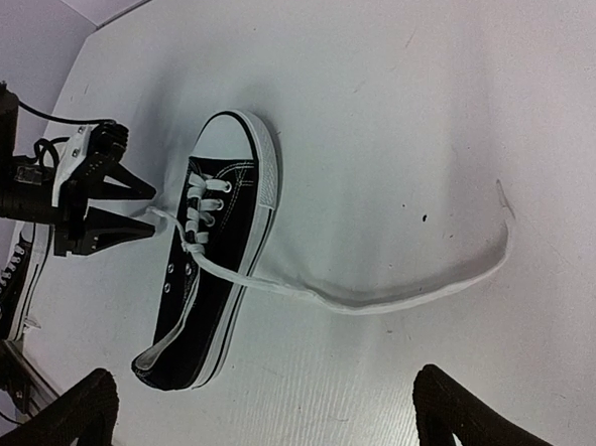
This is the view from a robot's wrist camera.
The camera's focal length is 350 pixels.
[INFO] lateral correction for the shoe at 229,196: left
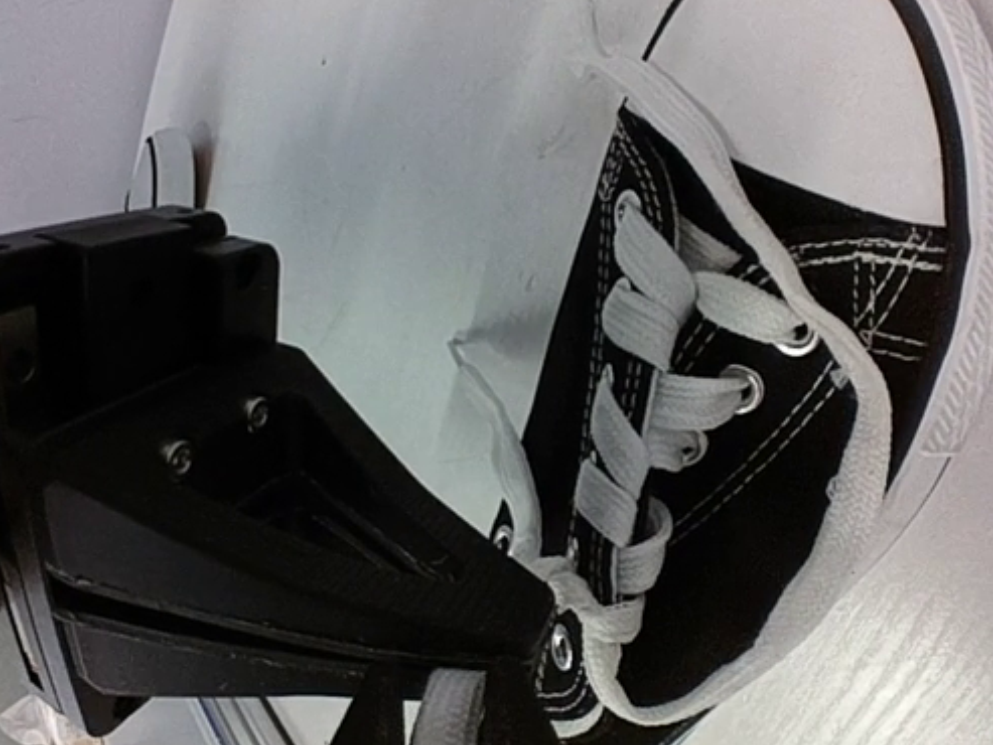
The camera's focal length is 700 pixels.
[INFO] lateral correction for the shoe at 772,353: right
